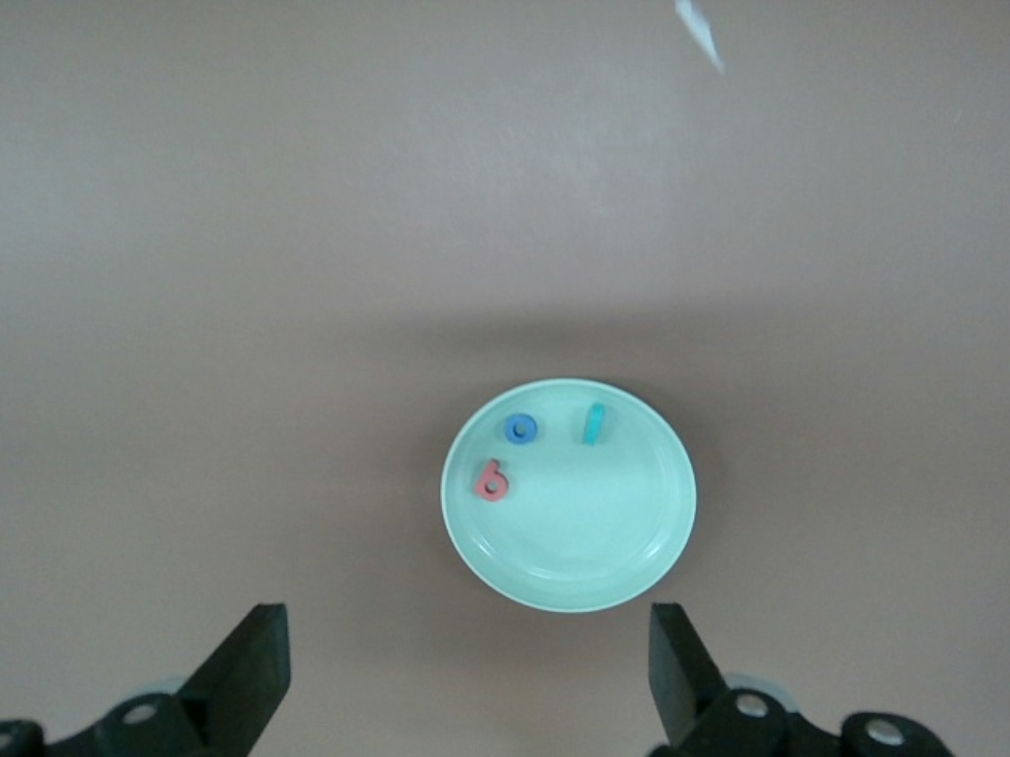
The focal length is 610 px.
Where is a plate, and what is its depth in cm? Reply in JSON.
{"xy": [570, 495], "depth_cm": 49.7}
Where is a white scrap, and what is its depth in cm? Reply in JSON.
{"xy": [696, 30], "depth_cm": 40.8}
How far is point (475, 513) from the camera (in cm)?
50.2
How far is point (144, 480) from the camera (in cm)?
53.3
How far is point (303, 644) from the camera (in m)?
0.56
